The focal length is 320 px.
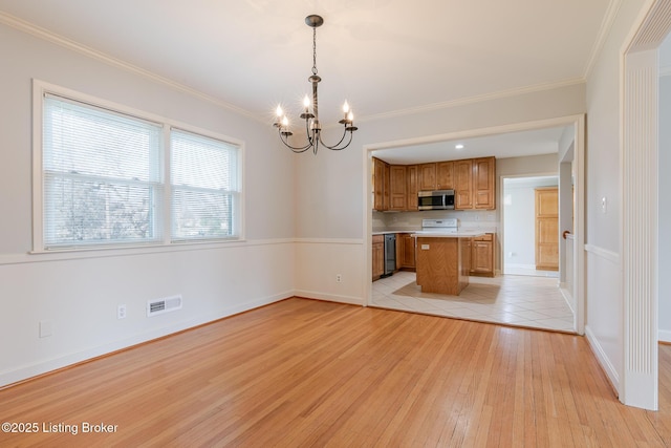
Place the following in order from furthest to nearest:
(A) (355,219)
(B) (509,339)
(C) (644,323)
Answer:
(A) (355,219)
(B) (509,339)
(C) (644,323)

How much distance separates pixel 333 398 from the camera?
211cm

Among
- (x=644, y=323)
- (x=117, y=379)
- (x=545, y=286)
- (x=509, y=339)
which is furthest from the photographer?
(x=545, y=286)

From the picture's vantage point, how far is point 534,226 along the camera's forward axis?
8.34 meters

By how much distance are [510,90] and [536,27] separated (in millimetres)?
1176

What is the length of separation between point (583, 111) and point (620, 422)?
2820 millimetres

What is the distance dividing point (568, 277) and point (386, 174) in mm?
3983

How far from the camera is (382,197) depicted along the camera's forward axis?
725 centimetres

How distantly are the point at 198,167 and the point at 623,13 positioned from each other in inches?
151

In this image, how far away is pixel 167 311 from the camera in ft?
10.8

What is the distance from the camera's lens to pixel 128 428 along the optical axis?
179 centimetres

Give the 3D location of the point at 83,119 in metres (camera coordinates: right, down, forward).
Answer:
(-2.12, -0.88, 2.71)

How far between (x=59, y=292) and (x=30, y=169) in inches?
37.5

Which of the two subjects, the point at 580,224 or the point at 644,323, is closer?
the point at 644,323

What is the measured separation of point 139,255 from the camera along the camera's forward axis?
3.05 meters

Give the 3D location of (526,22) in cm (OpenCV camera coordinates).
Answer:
(140, -147, 236)

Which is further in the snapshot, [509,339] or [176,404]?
[509,339]

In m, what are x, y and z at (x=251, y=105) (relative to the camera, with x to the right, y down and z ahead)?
(-1.04, -1.47, 3.99)

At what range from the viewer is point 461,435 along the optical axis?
1.72 metres

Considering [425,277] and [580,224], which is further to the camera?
[425,277]

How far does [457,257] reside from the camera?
5.12 m

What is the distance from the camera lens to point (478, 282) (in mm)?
6242

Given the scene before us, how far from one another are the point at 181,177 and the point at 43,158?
1.16 meters
